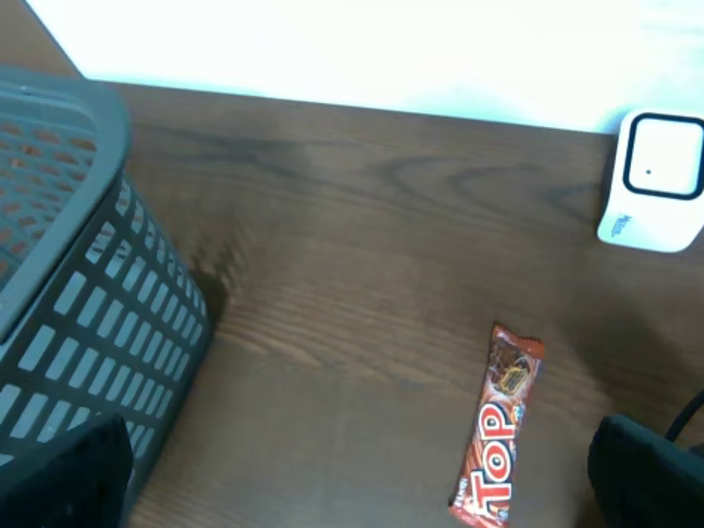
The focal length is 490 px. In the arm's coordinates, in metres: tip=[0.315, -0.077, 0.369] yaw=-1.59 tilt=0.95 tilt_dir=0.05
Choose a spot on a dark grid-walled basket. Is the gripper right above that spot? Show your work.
Dark grid-walled basket: pixel (42, 331)
Going straight down, the gripper lands at: (395, 509)
Offset right in the image: about -0.195 m
Offset up in the image: about 0.084 m
Image right, in the arm's axes = (cos(yaw), sin(yaw)) = (cos(-1.59), sin(-1.59)) = (-0.019, -1.000)
Image up, in the arm's axes = (-sin(yaw), cos(yaw)) = (1.000, -0.019)
Move = offset right * image right + offset up * image up = -0.195 * (-0.019, -1.000) + 0.084 * (1.000, -0.019) = (0.088, 0.193) m
Goal = tip + move = (0.315, -0.077) + (0.088, 0.193) = (0.403, 0.116) m
Length of the move = sqrt(0.088^2 + 0.193^2) = 0.212 m
Lined up (within 0.02 m)? 0.212 >= 0.02, so no
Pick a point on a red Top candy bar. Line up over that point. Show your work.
Red Top candy bar: pixel (517, 353)
Going straight down, the gripper lands at: (395, 509)
Offset right in the image: about 0.121 m
Offset up in the image: about 0.133 m
Image right, in the arm's axes = (cos(yaw), sin(yaw)) = (cos(-1.59), sin(-1.59)) = (-0.019, -1.000)
Image up, in the arm's axes = (-sin(yaw), cos(yaw)) = (1.000, -0.019)
Move = offset right * image right + offset up * image up = 0.121 * (-0.019, -1.000) + 0.133 * (1.000, -0.019) = (0.131, -0.124) m
Goal = tip + move = (0.315, -0.077) + (0.131, -0.124) = (0.446, -0.201) m
Length of the move = sqrt(0.131^2 + (-0.124)^2) = 0.180 m
Lined up before the move (within 0.02 m)? 0.180 >= 0.02, so no
